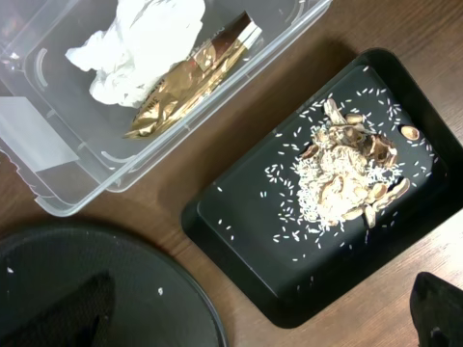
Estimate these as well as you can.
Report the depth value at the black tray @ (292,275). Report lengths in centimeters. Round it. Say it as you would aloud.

Thirty-eight centimetres

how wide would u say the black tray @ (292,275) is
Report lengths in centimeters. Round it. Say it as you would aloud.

Nineteen centimetres

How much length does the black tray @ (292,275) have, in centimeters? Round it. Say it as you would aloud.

Twenty-eight centimetres

